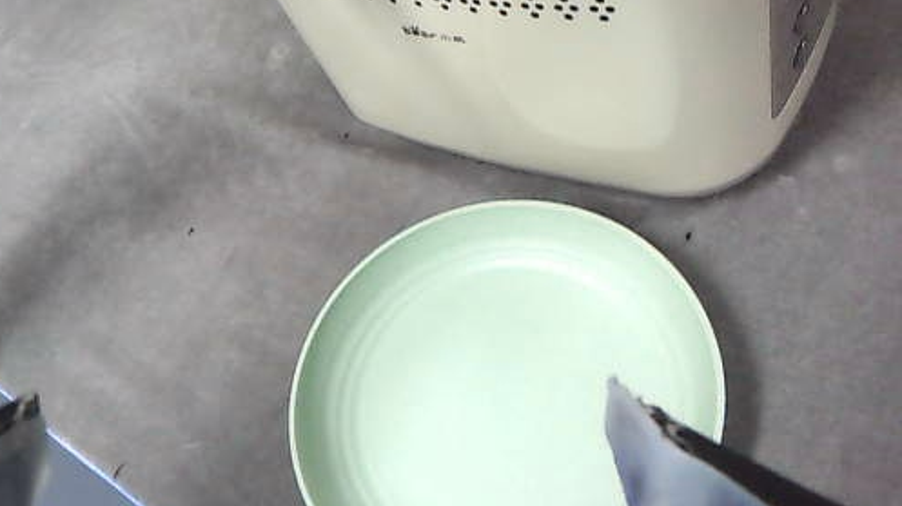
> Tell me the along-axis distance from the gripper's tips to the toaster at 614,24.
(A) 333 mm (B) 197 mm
(B)
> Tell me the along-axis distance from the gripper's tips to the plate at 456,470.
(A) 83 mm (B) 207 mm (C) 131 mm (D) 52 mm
(B)
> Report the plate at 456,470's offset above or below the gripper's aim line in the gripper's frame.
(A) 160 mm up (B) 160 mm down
(B)
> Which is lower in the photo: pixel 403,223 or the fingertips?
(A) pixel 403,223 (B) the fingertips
(B)
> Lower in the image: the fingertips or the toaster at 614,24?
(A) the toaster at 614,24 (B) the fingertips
(B)
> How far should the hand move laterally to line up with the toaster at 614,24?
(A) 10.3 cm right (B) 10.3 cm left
(A)
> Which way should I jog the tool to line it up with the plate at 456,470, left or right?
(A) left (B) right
(B)
